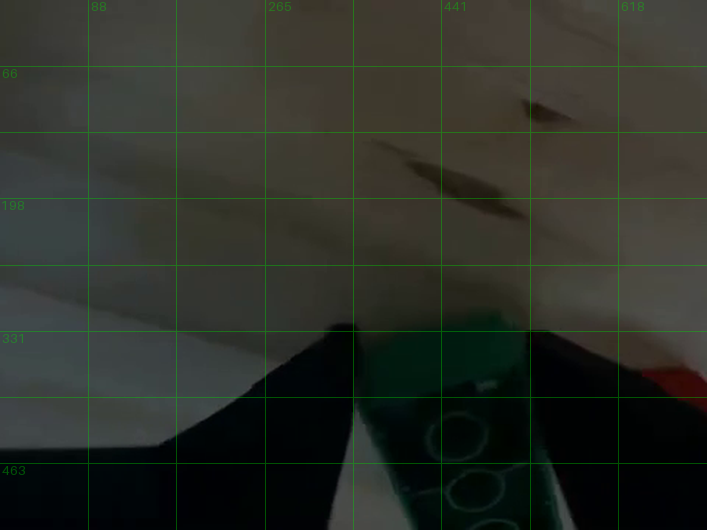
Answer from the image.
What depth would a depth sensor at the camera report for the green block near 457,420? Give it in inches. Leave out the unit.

3.5

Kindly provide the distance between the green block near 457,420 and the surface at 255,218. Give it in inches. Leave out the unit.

2.1

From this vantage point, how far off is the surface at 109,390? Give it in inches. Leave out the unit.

4.3

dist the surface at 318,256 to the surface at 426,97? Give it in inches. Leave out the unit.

1.5

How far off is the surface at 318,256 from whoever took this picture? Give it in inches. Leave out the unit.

3.8

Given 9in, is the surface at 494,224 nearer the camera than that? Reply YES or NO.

YES

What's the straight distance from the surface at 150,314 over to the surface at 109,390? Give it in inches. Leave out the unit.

0.9

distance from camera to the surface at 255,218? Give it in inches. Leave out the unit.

3.7

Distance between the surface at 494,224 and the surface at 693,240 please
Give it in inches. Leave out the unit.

1.8

